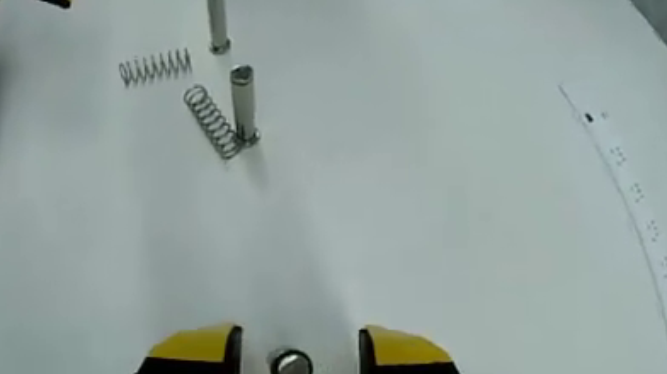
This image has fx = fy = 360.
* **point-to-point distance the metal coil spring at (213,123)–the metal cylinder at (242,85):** 61 millimeters
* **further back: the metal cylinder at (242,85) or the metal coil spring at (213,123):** the metal coil spring
